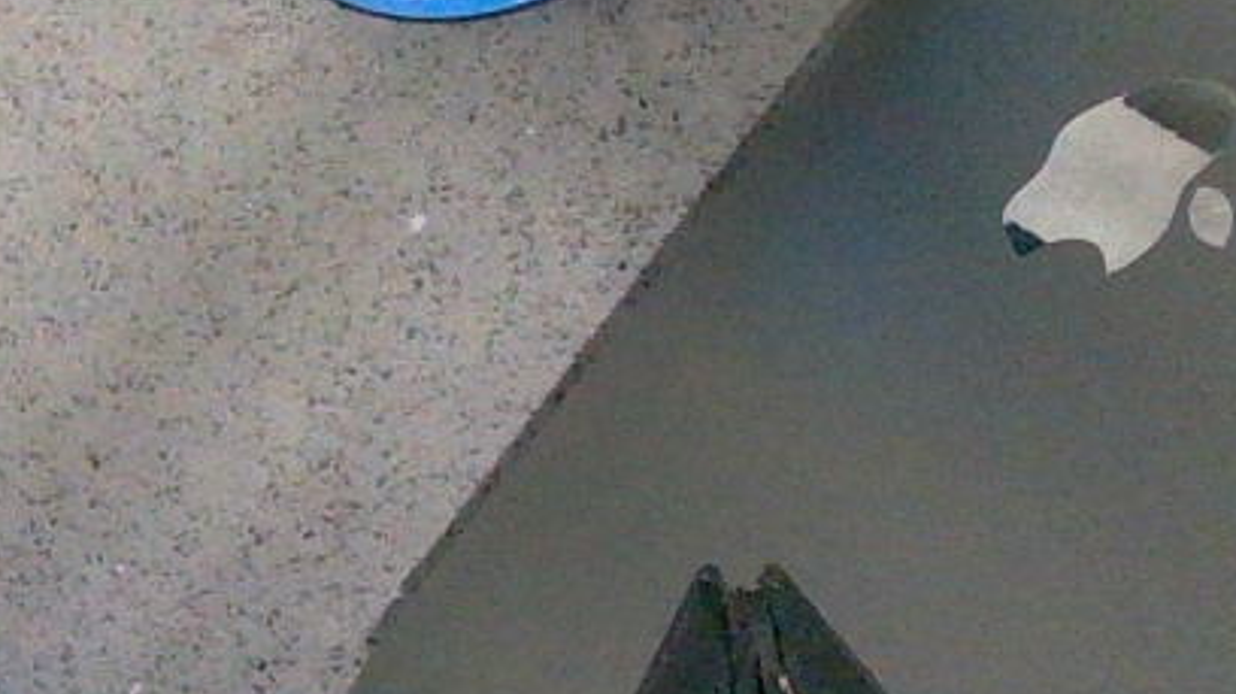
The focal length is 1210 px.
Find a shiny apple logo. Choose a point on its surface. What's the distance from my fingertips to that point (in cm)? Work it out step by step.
Where the fingertips would meet: pixel (719, 613), depth ≈ 10.2 cm
Shiny apple logo: pixel (1125, 174), depth ≈ 23.3 cm
Ahead = object depth - fingertip depth = 23.3 - 10.2 = 13.1 cm
Right of the fingertips ≈ 9.0 cm
Down from the fingertips ≈ -5.7 cm
Straight-line distance = √(ahead² + right² + down²) = √(13.1² + 9.0² + (-5.7)²) = 16.9 cm
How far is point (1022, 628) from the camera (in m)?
0.22
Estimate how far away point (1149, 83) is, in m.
0.24
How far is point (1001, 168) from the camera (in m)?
0.24
